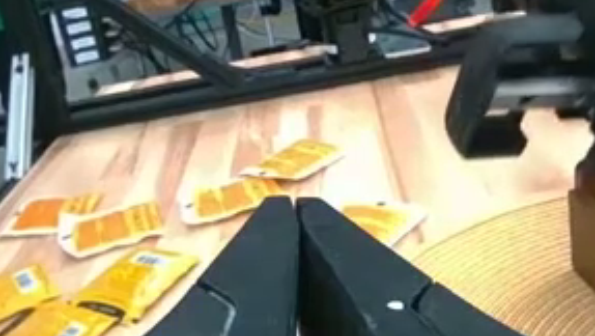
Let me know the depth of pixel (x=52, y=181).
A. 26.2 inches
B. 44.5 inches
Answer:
A
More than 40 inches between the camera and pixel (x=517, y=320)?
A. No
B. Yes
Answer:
A
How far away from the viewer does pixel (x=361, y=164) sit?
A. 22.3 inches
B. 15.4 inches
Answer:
A
